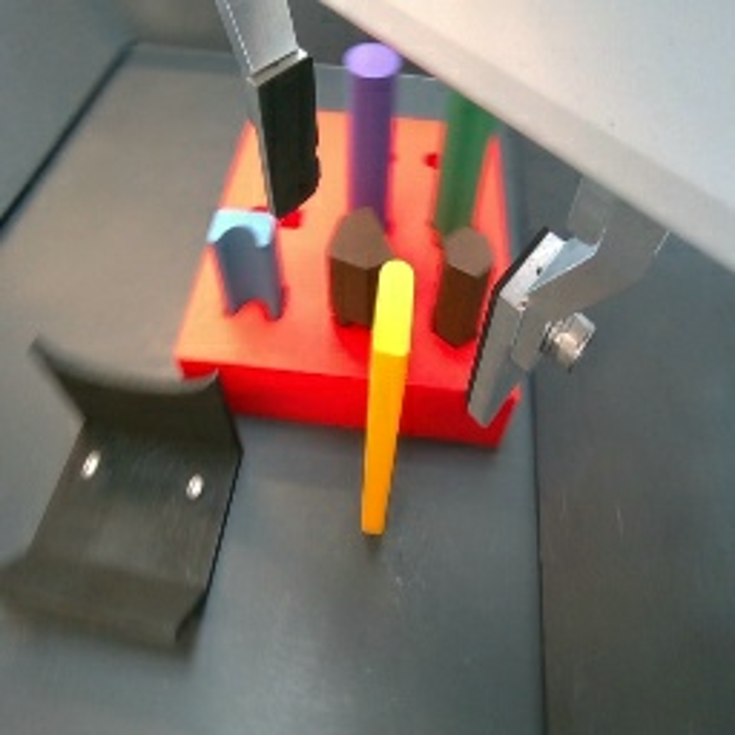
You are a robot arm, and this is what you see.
Depth to the surface at (322, 262), please. Approx. 13.3 inches.
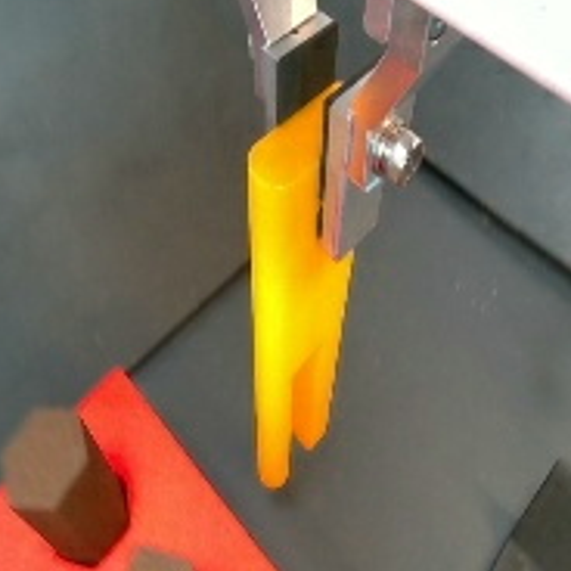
Depth to the surface at (48, 51), please. Approx. 10.9 inches.
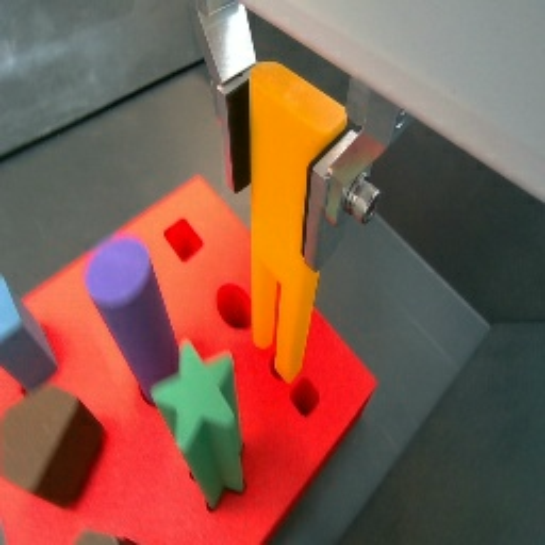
Depth to the surface at (64, 399), please. Approx. 7.3 inches.
